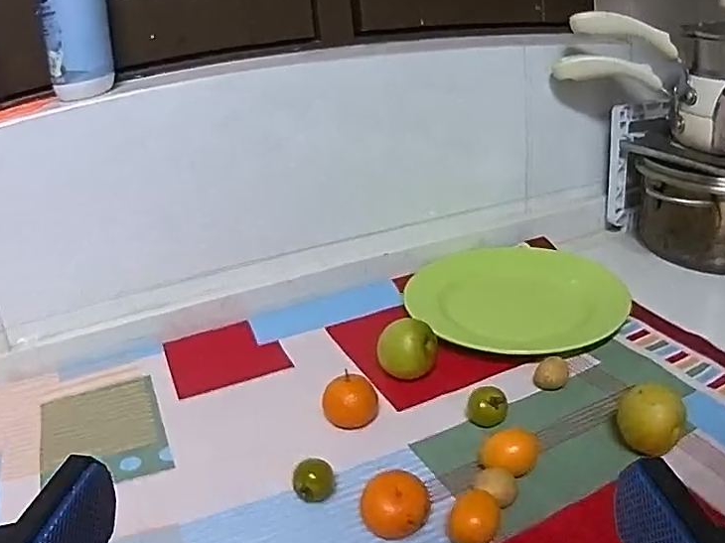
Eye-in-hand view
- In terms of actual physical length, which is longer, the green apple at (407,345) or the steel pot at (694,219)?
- The steel pot
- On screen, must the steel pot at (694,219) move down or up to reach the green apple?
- Down
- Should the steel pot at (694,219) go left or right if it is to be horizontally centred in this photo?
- Left
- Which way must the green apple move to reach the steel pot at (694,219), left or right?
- Right
